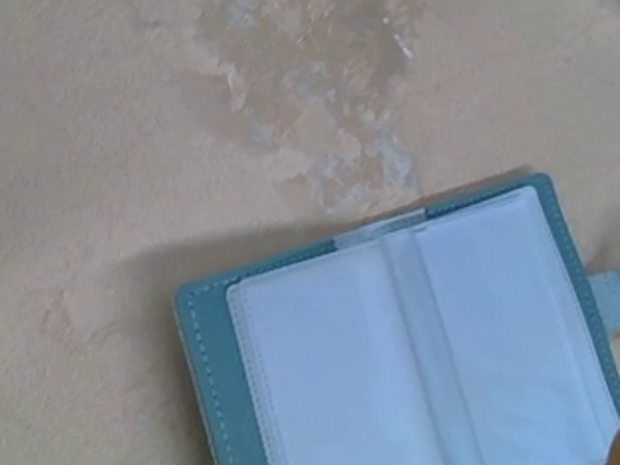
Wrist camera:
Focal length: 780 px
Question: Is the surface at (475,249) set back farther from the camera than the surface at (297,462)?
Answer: yep

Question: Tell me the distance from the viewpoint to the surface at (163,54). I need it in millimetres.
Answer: about 229 mm

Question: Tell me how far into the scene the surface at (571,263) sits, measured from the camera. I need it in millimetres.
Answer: about 286 mm

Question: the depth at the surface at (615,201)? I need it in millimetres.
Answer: about 316 mm

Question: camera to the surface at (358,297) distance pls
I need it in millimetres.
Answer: about 235 mm

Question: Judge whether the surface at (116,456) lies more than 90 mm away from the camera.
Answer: yep

